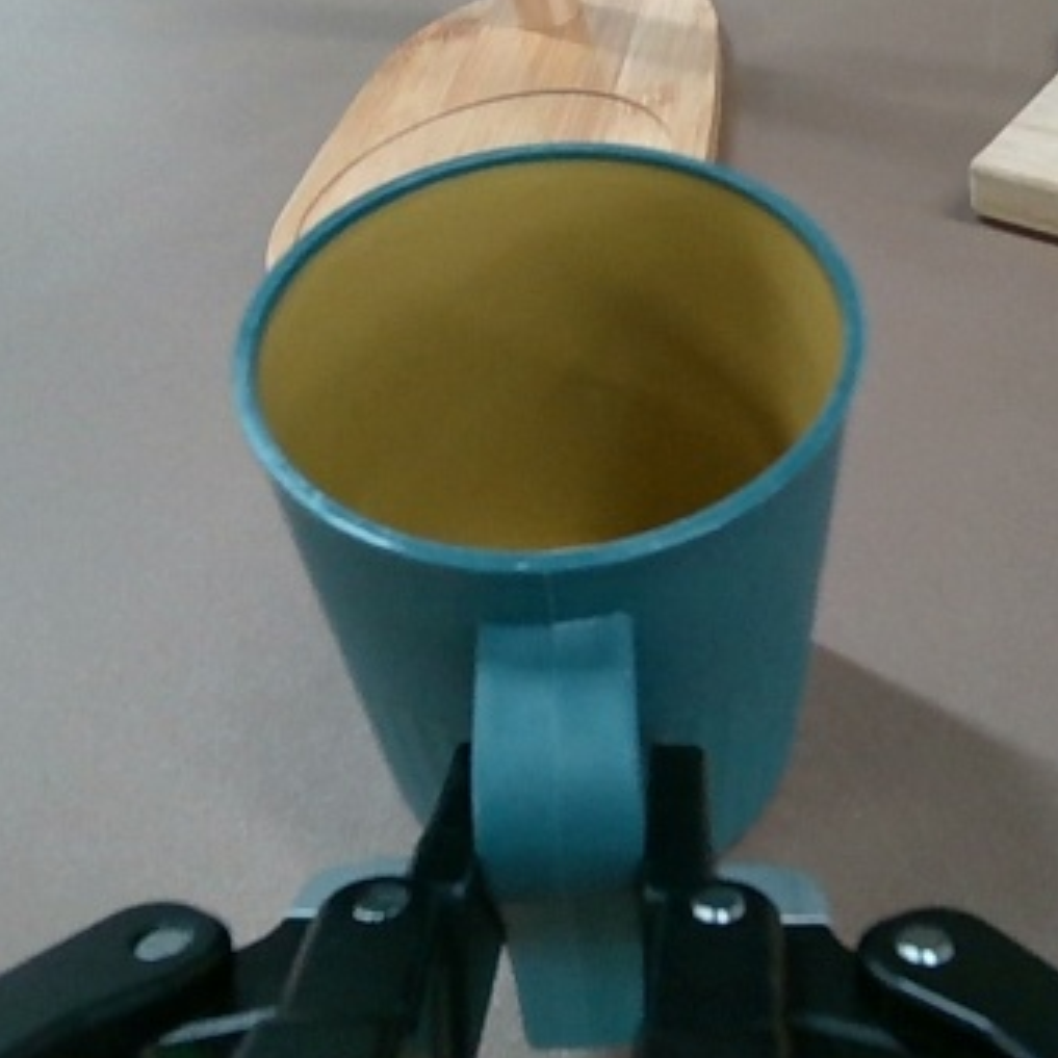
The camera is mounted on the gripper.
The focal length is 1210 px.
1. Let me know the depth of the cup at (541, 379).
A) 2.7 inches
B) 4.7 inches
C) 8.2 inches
C)
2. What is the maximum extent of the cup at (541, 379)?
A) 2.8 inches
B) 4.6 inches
B)
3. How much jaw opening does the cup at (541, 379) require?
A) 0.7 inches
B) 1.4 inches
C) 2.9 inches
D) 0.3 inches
C)
